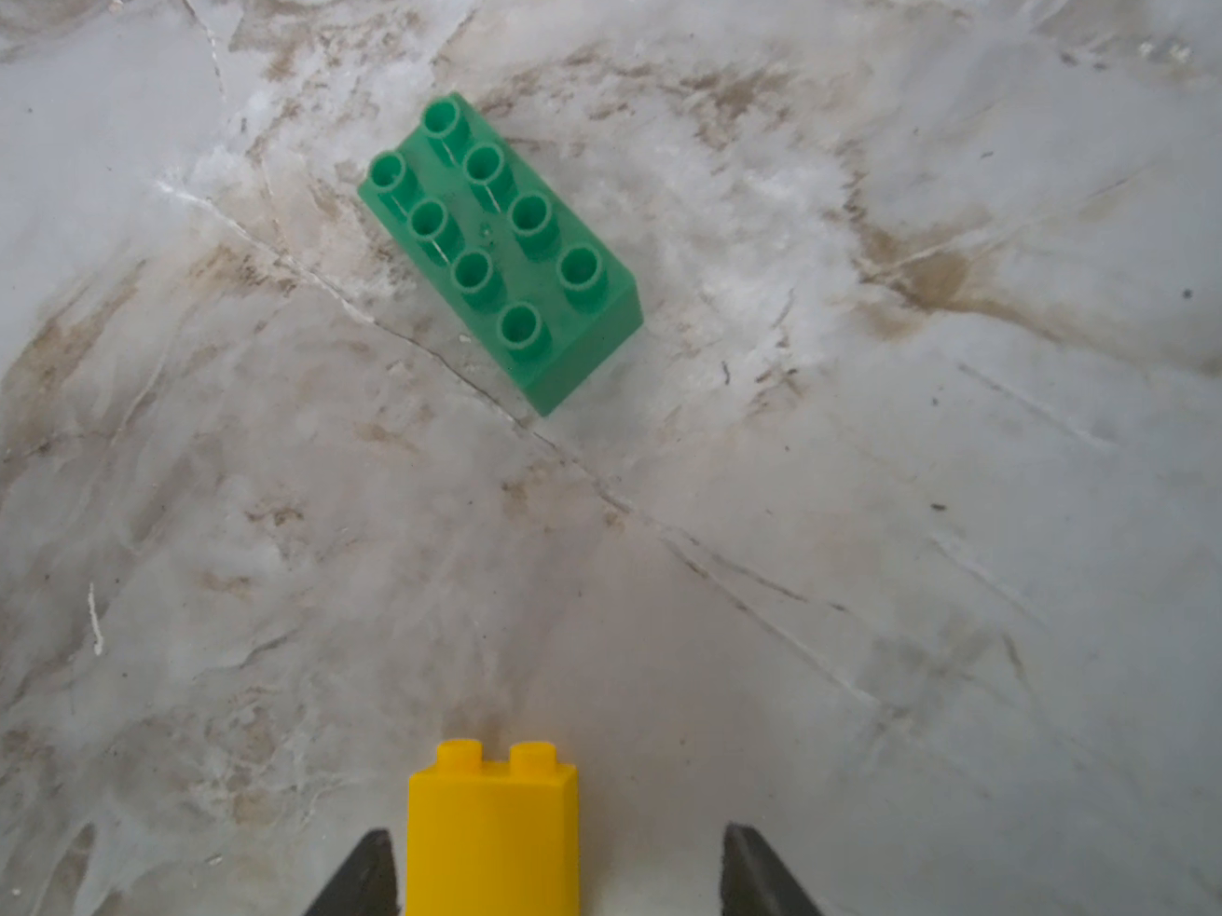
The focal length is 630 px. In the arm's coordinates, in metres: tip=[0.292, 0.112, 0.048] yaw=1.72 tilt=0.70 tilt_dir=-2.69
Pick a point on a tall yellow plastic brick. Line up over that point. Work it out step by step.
Tall yellow plastic brick: pixel (493, 889)
Where the gripper would land: (608, 806)
Error right in the picture ≈ -0.019 m
Error up in the picture ≈ -0.011 m
Picture right, in the arm's axes = (cos(yaw), sin(yaw)) = (cos(1.72), sin(1.72)) = (-0.149, 0.989)
Picture up, in the arm's axes = (-sin(yaw), cos(yaw)) = (-0.989, -0.149)
Move = error right × picture right + error up × picture up = -0.019 × (-0.149, 0.989) + (-0.011) × (-0.989, -0.149) = (0.014, -0.017) m
Goal = tip + move = (0.292, 0.112) + (0.014, -0.017) = (0.306, 0.095) m
Length of the move = √(0.014² + (-0.017)²) = 0.022 m
Lined up already (within 0.02 m)? 0.022 ≥ 0.02, so no
